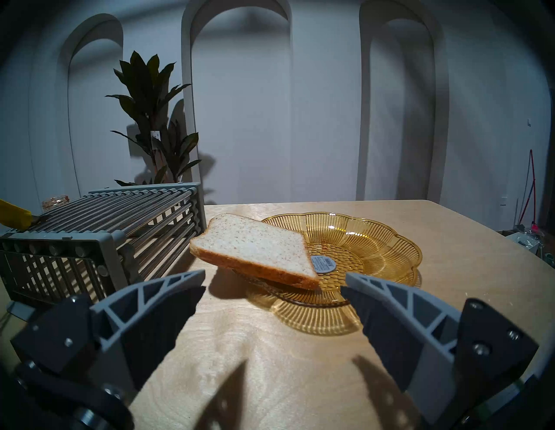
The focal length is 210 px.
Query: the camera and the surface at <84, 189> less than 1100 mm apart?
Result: No
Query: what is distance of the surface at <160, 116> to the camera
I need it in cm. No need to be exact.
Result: 144 cm or so.
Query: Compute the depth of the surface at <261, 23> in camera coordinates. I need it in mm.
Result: The depth is 1435 mm.
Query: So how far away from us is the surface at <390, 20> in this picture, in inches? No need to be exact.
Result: About 55 in from the camera.
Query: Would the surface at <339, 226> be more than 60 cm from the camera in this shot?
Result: No
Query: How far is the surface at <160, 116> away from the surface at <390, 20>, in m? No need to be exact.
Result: Somewhere around 2.04 m.
